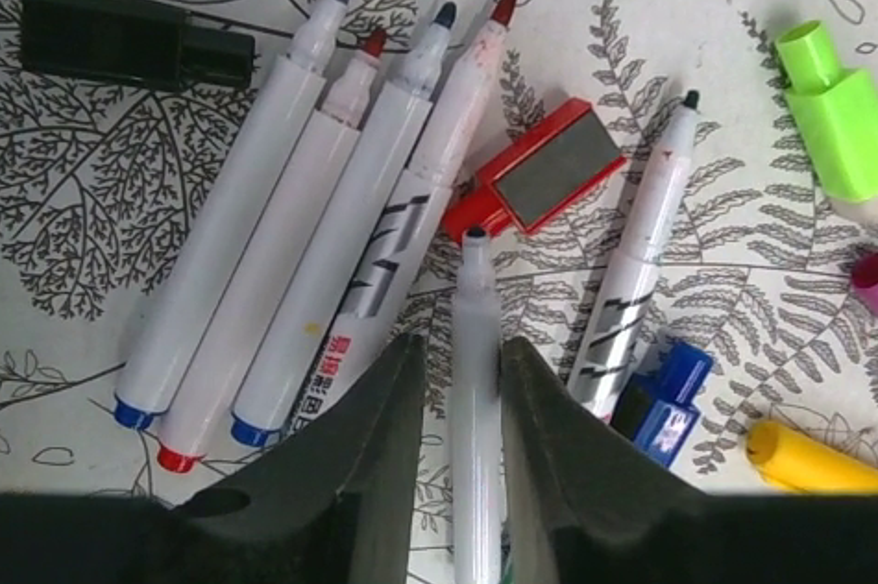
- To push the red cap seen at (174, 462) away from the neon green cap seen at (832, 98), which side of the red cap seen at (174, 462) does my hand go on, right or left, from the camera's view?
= right
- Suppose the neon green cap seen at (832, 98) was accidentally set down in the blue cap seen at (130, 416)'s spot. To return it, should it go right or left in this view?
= right
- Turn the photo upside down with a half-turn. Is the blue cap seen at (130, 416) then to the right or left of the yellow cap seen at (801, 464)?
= right
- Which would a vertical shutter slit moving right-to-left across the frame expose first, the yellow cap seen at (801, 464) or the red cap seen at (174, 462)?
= the yellow cap
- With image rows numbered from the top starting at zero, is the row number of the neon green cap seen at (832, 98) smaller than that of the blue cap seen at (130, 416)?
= yes
